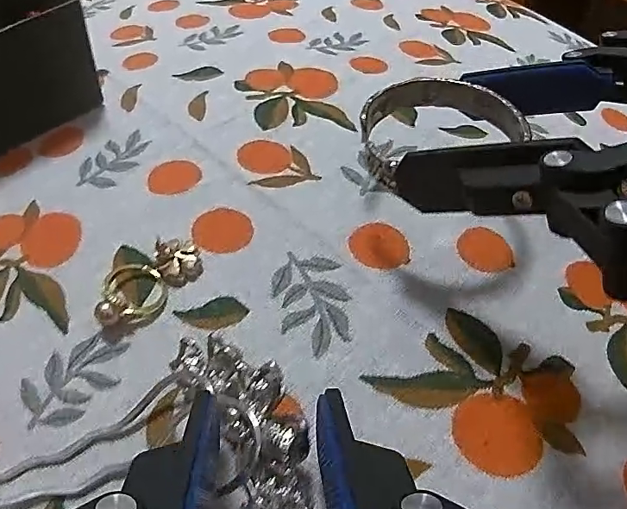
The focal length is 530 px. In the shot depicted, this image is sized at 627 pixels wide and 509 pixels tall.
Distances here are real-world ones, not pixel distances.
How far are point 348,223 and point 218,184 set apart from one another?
52 millimetres

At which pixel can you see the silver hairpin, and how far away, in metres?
(270,489), 0.122 metres

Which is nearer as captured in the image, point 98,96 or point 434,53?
point 98,96

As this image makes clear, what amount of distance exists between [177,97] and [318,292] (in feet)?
0.425

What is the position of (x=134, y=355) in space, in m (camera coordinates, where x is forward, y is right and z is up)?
(0.148, -0.053, -0.030)

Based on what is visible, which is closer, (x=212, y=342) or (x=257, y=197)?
(x=212, y=342)

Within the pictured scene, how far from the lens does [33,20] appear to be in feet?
0.594

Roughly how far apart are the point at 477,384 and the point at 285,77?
0.172m

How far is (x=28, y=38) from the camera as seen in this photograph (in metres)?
0.184

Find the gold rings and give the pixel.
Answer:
[140, 291]

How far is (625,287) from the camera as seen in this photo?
9.4cm

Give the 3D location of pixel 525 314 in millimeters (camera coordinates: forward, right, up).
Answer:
(163, 69, -19)

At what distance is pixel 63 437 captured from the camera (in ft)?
0.425

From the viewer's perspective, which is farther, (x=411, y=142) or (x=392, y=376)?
(x=411, y=142)

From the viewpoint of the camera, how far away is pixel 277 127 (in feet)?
0.728

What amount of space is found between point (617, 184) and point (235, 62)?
20.7 cm

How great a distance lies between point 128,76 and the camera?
25.2cm

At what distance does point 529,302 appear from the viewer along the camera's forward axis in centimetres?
16.7

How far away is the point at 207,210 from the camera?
0.188m
